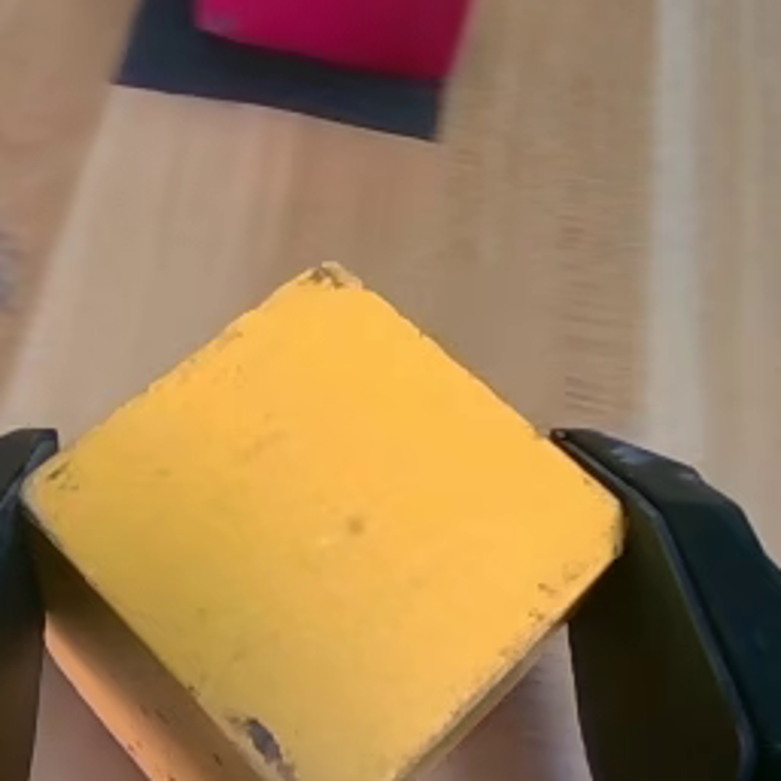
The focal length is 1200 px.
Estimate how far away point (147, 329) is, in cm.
15.4
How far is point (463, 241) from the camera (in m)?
0.164
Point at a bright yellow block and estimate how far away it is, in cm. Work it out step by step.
Pixel: (317, 551)
Opposite edges: (140, 395), (460, 724)
Apparent size = √((460 - 140)² + (724 - 395)²) = 459 px
Actual size ≈ 3.7 cm
Depth = focal length × actual size / apparent size = 1200 × 3.7 / 459 = 9.7 cm
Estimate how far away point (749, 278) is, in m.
0.164
